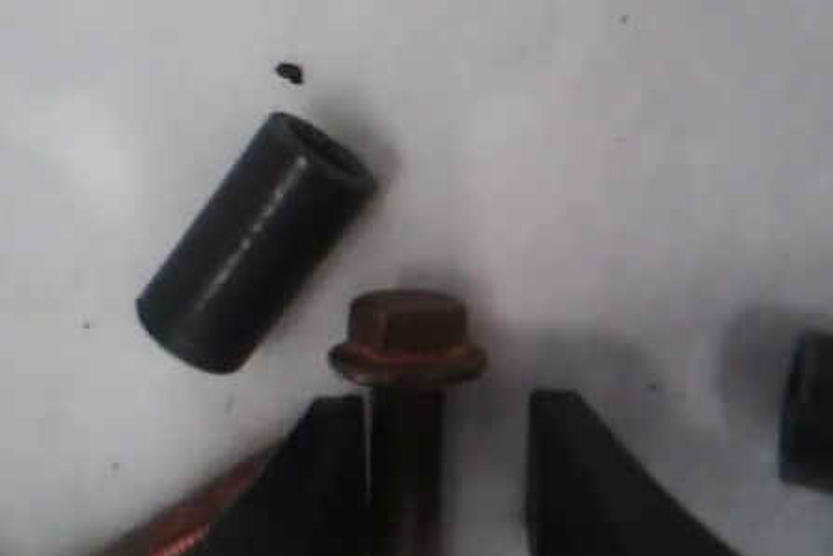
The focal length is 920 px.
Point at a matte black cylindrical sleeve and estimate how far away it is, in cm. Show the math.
Pixel: (256, 239)
Edges: (176, 358), (333, 139)
Apparent size = √((333 - 176)² + (358 - 139)²) = 269 px
Physical size ≈ 3.5 cm
Distance = focal length · physical size / apparent size = 920 · 3.5 / 269 = 12.0 cm
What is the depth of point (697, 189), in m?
0.114
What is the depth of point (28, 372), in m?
0.141
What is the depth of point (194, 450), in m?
0.134
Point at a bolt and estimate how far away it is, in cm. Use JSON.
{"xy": [405, 431], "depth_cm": 11.4}
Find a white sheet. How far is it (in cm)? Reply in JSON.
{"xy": [677, 28], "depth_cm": 11.4}
